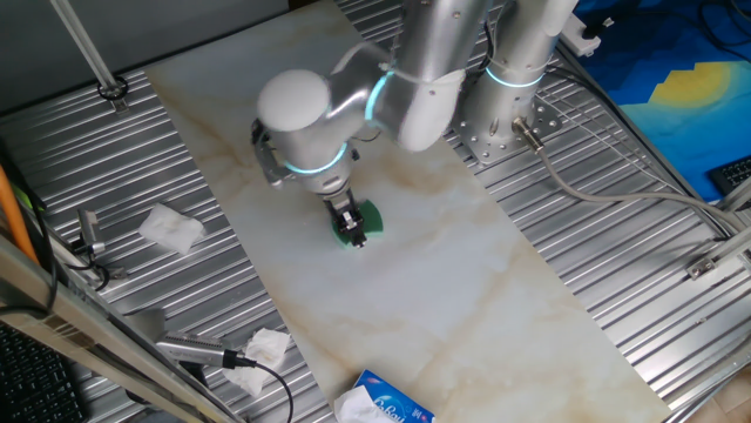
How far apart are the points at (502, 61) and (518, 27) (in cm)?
8.3
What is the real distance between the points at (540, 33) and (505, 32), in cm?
6.8
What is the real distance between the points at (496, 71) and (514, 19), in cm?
12.2
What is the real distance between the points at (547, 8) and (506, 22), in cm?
10.5
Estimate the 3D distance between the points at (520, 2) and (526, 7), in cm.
1.3
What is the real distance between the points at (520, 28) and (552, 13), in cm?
7.4
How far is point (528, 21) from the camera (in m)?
0.944
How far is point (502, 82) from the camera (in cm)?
108.0
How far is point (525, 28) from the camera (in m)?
0.959
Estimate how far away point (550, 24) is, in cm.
93.1
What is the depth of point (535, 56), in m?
1.009
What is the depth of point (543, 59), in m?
1.028
